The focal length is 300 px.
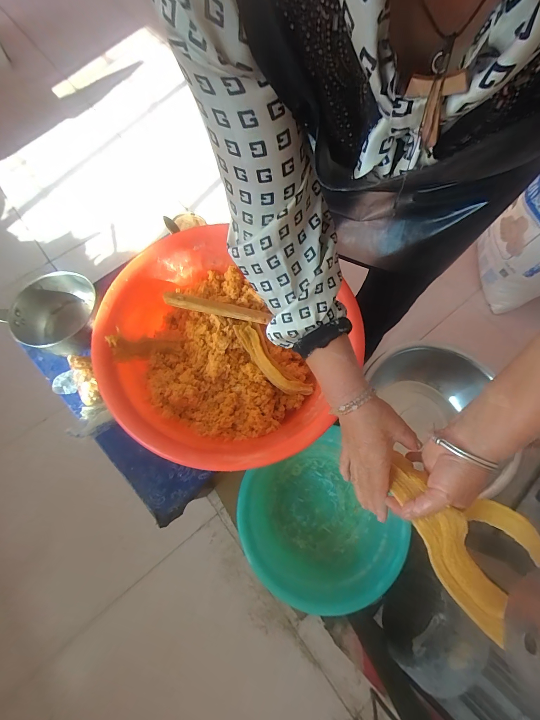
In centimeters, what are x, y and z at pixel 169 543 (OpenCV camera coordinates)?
(-32.1, 58.6, 97.4)

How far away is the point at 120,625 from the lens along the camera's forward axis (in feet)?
3.012

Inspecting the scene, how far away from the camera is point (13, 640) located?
96.5 centimetres

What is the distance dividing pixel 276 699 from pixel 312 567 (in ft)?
1.157

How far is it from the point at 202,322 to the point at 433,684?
0.873 metres

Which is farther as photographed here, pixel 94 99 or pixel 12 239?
pixel 94 99

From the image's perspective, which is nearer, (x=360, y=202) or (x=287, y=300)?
(x=287, y=300)

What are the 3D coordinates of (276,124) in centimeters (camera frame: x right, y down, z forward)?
(0.5, -18.6, 24.0)

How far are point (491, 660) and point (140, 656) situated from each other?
91.0cm

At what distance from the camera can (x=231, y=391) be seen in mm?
556

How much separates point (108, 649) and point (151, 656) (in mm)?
148

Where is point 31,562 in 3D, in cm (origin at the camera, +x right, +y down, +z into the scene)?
(-76.0, 64.5, 97.3)

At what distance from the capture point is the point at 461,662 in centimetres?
59.5

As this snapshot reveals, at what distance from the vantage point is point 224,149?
10.34 inches

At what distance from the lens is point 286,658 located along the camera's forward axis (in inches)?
33.73

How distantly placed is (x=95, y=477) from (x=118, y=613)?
1.331 feet

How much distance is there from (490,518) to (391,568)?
50.7 cm

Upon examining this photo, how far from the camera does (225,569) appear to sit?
92.5 cm

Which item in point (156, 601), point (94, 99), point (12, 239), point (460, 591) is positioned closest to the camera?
point (460, 591)

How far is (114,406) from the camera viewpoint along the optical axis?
16.50 inches

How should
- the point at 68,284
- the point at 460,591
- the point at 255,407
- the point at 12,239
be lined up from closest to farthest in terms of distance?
the point at 460,591 → the point at 255,407 → the point at 68,284 → the point at 12,239

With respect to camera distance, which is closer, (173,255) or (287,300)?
(287,300)

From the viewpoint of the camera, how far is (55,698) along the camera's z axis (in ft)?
2.985
